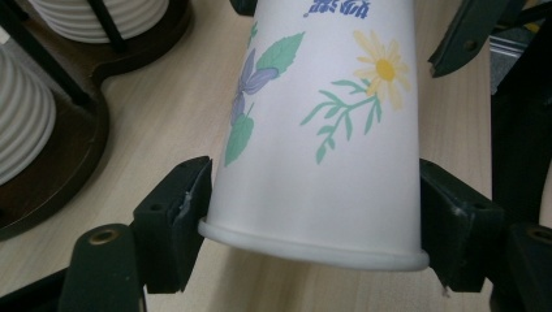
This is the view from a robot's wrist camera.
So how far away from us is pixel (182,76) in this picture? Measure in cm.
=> About 17.2 cm.
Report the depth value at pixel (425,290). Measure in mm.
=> It's about 130 mm away.
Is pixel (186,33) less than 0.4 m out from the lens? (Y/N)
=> Y.
